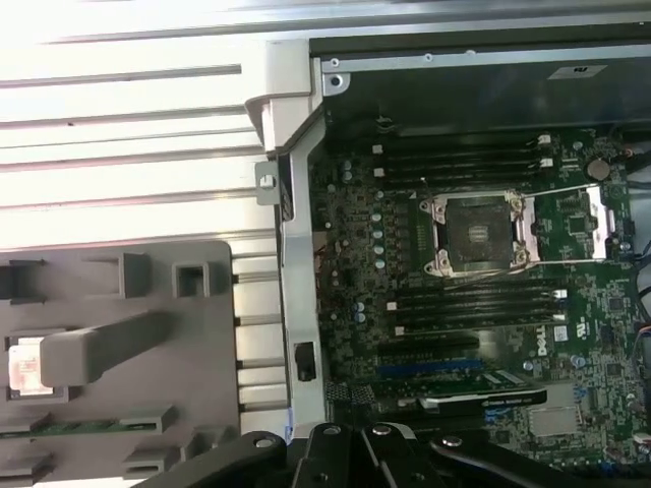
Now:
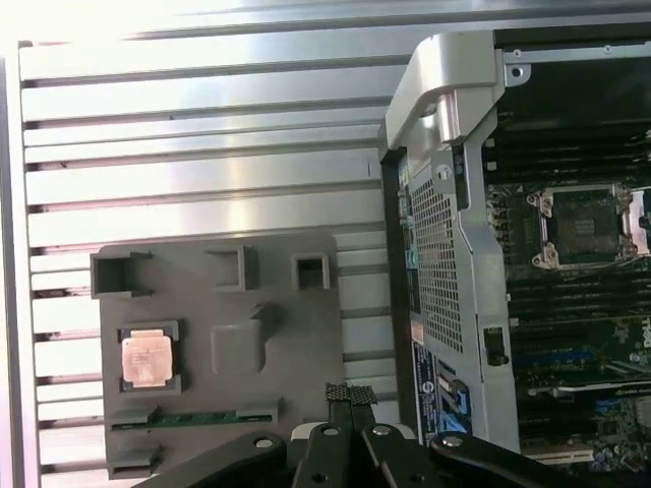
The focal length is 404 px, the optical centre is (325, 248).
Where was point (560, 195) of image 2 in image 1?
[454, 202]
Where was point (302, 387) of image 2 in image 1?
[194, 395]
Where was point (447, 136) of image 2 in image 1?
[268, 147]
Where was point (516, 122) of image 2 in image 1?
[406, 127]
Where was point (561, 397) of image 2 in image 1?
[430, 408]
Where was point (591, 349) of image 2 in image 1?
[484, 357]
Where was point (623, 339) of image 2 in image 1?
[516, 347]
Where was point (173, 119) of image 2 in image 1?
[71, 125]
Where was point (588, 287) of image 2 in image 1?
[482, 295]
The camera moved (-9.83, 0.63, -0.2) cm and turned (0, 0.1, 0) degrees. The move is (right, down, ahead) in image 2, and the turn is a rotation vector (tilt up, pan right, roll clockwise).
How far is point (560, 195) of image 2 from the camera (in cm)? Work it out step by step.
Match in image 1: (454, 202)
Lens distortion: small
Corrected for the turn = (454, 202) rotated by (0, -0.1, 0) degrees = (453, 202)
Parallax in x = 453 - 560 = -107 px
Pixels from centre = 453 - 325 = 128 px
Depth = (focal length * move right - pixels from centre * move ahead) / parallax = (404 * (-9.83) - 128 * (-0.2)) / (-107) = (-3971.32 - (-25.6)) / (-107) = -3945.72 / (-107) = 36.9 cm
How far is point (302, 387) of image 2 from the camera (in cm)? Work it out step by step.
Match in image 1: (194, 395)
Lens distortion: small
Corrected for the turn = (194, 395) rotated by (0, -0.1, 0) degrees = (193, 395)
Parallax in x = 193 - 302 = -109 px
Pixels from centre = 193 - 325 = -132 px
Depth = (focal length * move right - pixels from centre * move ahead) / parallax = (404 * (-9.83) - (-132) * (-0.2)) / (-109) = (-3971.32 - 26.4) / (-109) = -3997.72 / (-109) = 36.7 cm
